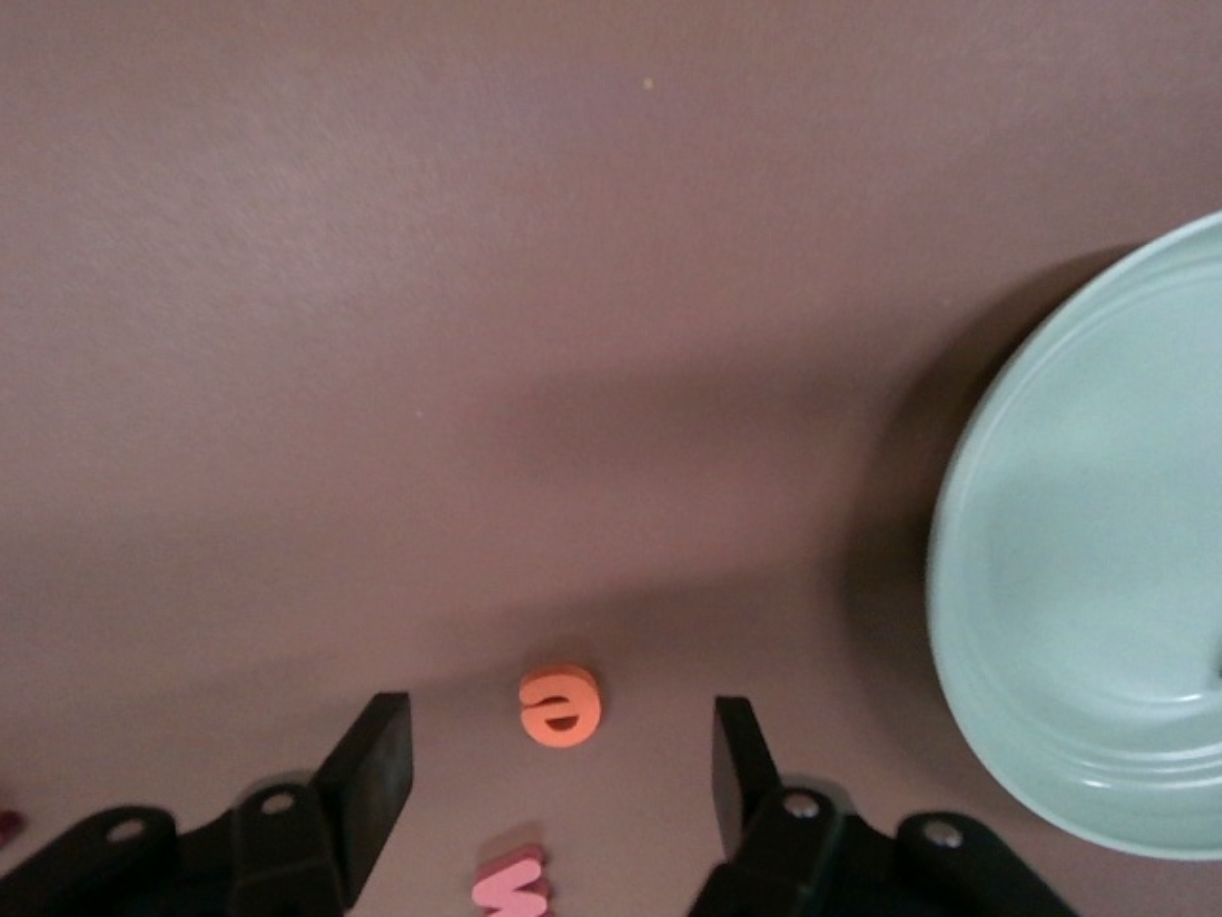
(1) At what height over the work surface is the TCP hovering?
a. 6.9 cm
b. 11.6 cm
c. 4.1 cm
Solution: a. 6.9 cm
